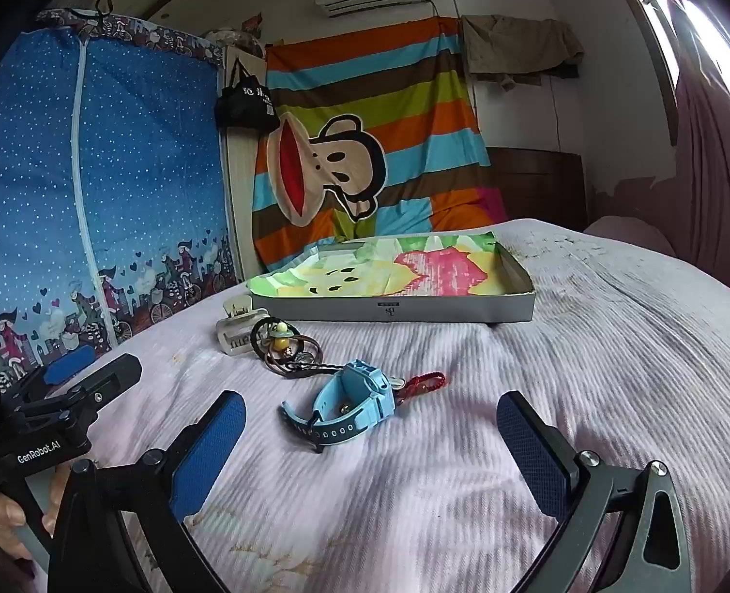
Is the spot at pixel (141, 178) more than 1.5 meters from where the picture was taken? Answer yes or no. No
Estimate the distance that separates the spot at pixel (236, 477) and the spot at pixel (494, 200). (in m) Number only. 1.631
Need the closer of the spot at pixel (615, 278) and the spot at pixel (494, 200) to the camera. spot at pixel (615, 278)
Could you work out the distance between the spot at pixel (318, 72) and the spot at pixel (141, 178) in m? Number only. 1.296
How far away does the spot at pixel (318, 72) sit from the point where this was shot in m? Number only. 1.454
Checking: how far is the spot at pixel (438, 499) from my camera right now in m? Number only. 0.134
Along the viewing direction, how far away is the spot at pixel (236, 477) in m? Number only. 0.152
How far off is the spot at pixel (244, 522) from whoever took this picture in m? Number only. 0.121
